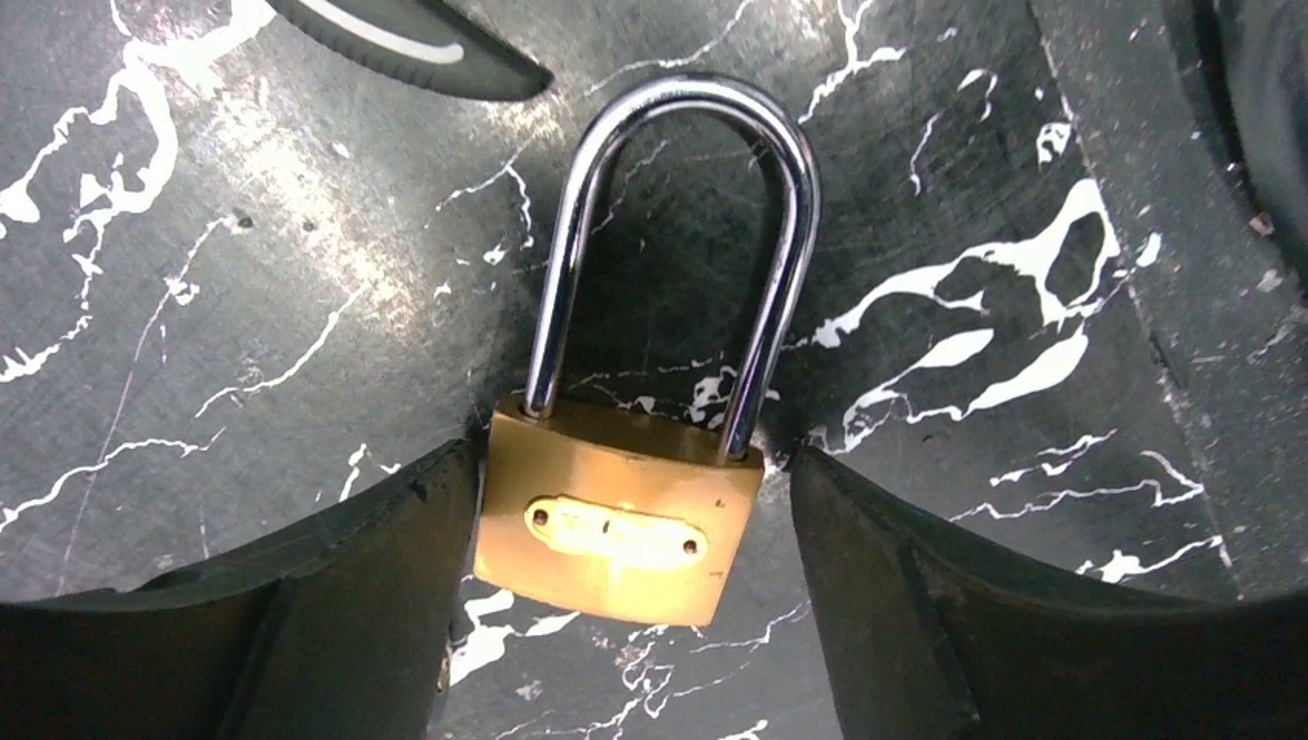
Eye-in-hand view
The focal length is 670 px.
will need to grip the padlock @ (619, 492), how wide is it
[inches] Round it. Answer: 2 in.
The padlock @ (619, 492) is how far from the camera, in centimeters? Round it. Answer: 13 cm.
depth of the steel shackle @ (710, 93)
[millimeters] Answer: 115 mm.
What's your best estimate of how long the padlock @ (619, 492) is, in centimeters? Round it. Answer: 11 cm.
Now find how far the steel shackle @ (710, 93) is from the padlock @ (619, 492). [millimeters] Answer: 76 mm.
